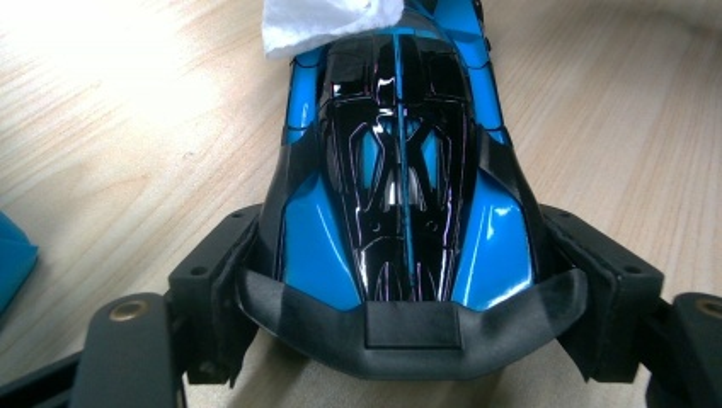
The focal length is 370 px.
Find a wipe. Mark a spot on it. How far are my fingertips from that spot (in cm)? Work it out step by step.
Where the fingertips would meet: at (392, 228), depth: about 11.4 cm
Wipe: at (303, 22), depth: about 10.1 cm
Ahead = object depth - fingertip depth = 10.1 - 11.4 = -1.3 cm
Right of the fingertips: about -2.5 cm
Down from the fingertips: about -5.7 cm
Straight-line distance = sqrt(ahead^2 + right^2 + down^2) = sqrt((-1.3)^2 + (-2.5)^2 + (-5.7)^2) = 6.4 cm
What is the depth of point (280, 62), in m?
0.151
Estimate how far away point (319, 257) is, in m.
0.079
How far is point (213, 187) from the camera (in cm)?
12.1
